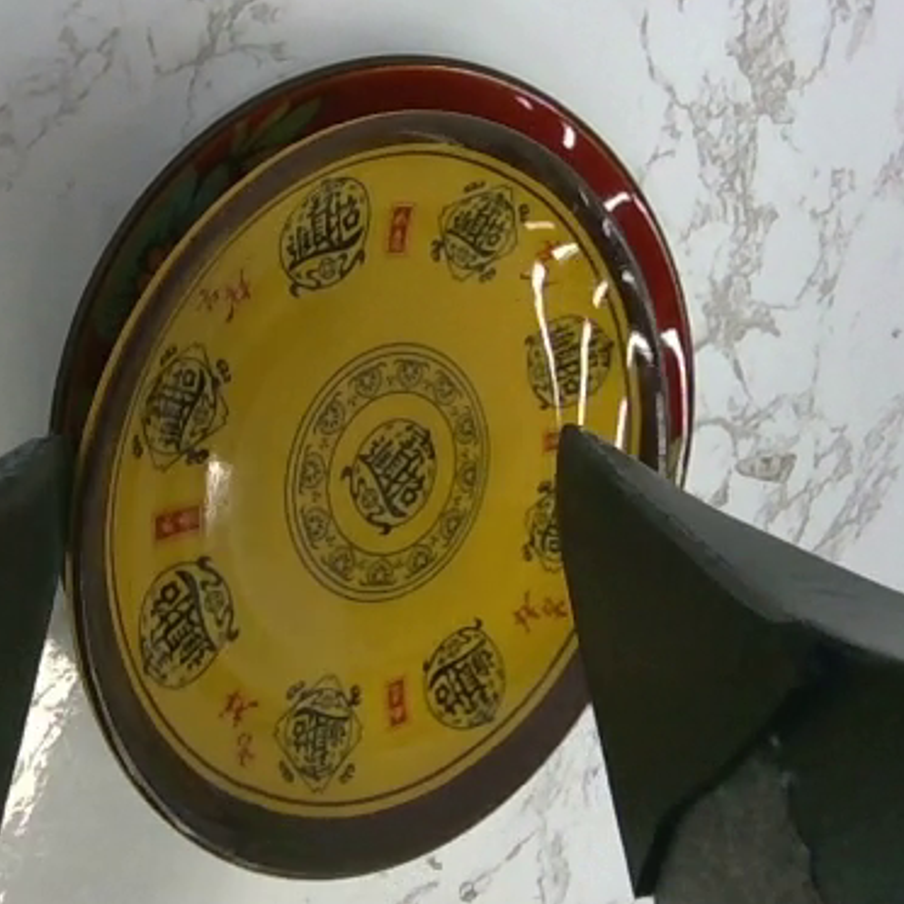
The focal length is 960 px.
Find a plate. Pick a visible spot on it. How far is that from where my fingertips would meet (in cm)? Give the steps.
Where the fingertips would meet: at (309, 461), depth ≈ 14.9 cm
Plate: at (324, 630), depth ≈ 19.5 cm
Ahead = object depth − fingertip depth = 19.5 − 14.9 = 4.6 cm
Right of the fingertips ≈ 0.3 cm
Down from the fingertips ≈ 4.1 cm
Straight-line distance = √(ahead² + right² + down²) = √(4.6² + 0.3² + 4.1²) = 6.2 cm
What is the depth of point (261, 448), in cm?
18.2
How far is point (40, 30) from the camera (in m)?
0.176
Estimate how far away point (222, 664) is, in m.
0.179
